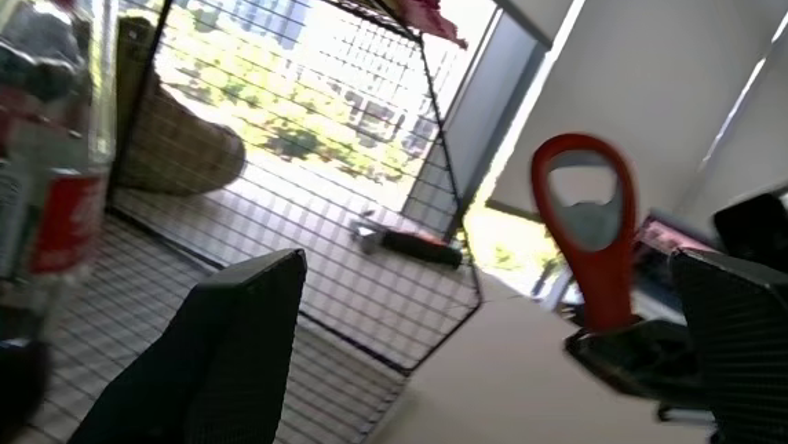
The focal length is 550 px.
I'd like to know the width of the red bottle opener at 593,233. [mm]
29
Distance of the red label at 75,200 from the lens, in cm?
16.4
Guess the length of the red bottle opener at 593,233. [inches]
2.7
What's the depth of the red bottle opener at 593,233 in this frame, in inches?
7.3
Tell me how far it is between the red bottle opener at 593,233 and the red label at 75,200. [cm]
16.6
